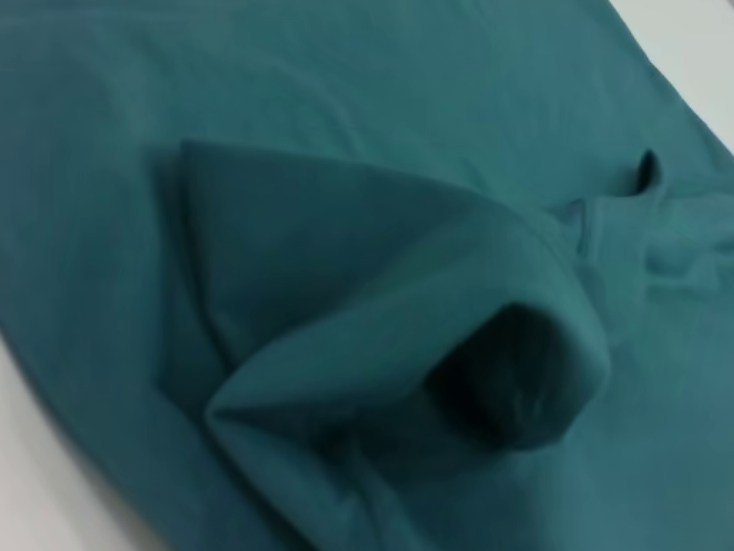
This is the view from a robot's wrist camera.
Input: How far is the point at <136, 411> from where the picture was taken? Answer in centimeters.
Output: 22.6 centimeters.
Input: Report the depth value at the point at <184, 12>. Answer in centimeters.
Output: 35.1 centimeters.
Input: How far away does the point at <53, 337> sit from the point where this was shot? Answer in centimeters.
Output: 22.8 centimeters.
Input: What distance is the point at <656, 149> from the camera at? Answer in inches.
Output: 21.2 inches.
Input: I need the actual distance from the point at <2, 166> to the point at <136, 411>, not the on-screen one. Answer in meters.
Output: 0.084 meters.
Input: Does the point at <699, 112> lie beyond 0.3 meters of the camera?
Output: Yes.
